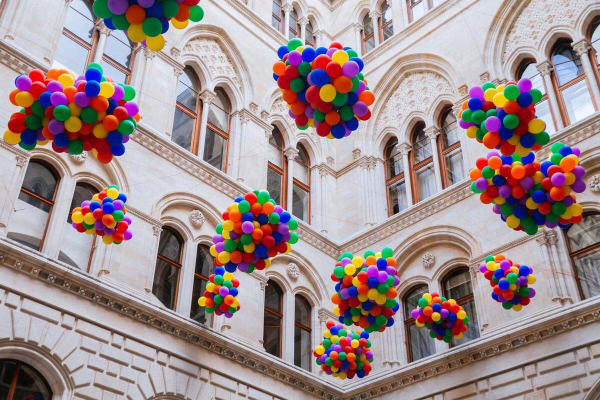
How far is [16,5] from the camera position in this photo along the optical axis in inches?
529

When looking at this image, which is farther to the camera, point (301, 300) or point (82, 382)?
point (301, 300)

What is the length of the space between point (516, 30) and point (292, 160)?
6.97m

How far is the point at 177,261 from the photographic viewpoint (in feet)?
46.7

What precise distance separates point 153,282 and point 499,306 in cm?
732

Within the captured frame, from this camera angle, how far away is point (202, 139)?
16.3m

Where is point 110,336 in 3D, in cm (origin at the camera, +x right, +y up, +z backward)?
(-337, -243, -1170)

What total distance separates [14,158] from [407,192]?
1013 centimetres

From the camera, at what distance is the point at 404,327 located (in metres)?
16.1

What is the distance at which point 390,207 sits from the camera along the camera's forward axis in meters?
18.5

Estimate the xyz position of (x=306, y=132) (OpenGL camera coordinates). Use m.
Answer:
(0.20, 2.04, -19.80)

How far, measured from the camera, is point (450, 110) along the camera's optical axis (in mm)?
18312

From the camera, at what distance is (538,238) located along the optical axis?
1402 centimetres

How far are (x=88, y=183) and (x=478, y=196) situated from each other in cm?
893

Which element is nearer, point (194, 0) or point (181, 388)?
point (194, 0)

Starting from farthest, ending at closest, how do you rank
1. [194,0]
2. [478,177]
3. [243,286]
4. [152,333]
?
[243,286]
[152,333]
[478,177]
[194,0]

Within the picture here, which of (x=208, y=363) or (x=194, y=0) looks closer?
(x=194, y=0)

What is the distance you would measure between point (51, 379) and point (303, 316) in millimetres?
7288

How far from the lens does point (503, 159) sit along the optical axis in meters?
10.1

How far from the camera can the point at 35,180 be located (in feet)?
40.4

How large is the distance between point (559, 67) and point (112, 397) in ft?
41.2

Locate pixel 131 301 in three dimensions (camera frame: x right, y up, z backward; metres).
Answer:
(-3.09, -1.87, -12.06)

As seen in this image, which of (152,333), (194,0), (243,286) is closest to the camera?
(194,0)
